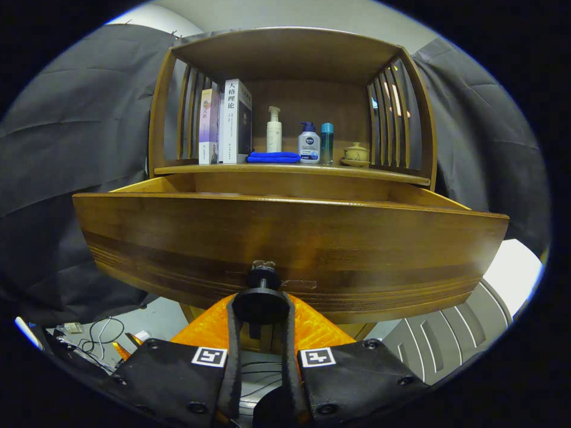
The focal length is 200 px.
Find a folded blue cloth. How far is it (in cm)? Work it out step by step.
Pixel: (273, 157)
Endpoints: (247, 157), (300, 157)
Size in the image = 300 − 247 = 53 px
Real size ≈ 13.4 cm
Depth = focal length × real size / size in the image = 200 × 13.4 / 53 = 50.6 cm
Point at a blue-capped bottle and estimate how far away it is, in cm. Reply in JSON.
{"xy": [307, 145], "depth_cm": 49.7}
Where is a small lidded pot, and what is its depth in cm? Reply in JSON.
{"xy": [356, 154], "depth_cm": 49.0}
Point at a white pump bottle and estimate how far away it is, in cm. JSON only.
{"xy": [274, 132], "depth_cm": 50.2}
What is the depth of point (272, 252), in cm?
15.2
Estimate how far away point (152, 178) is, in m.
0.343
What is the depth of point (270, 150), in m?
0.522
